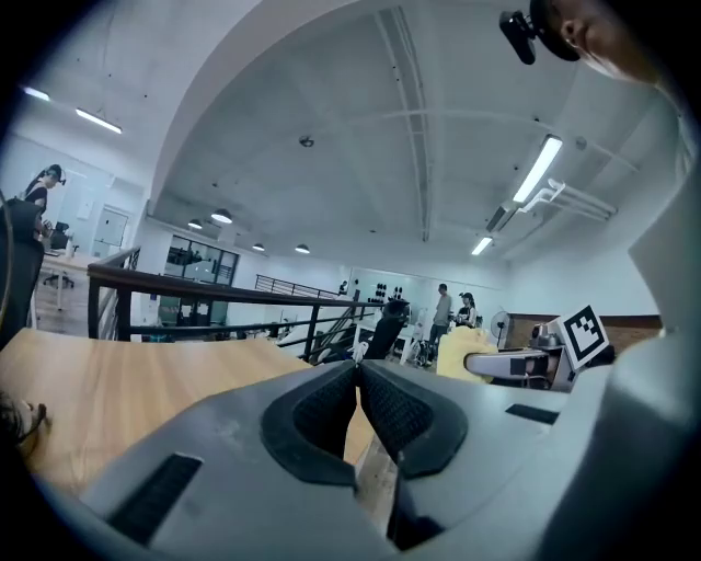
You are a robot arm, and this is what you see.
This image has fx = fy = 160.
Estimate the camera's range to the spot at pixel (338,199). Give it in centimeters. 399.3cm
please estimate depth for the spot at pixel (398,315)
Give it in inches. 54.1in
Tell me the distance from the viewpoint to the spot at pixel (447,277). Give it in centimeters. 466.0cm
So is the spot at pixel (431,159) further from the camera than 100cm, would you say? yes
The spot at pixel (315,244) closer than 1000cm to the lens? yes
